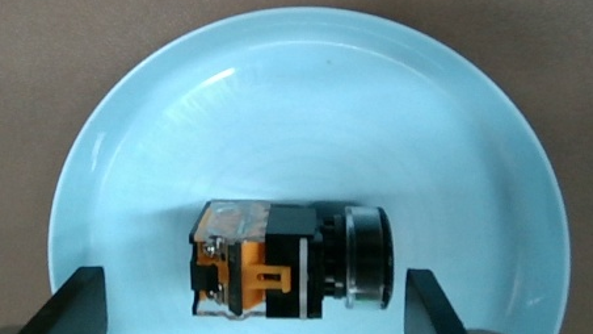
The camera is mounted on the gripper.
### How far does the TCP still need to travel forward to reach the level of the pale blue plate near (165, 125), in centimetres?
2.9 cm

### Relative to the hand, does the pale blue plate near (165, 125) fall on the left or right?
left

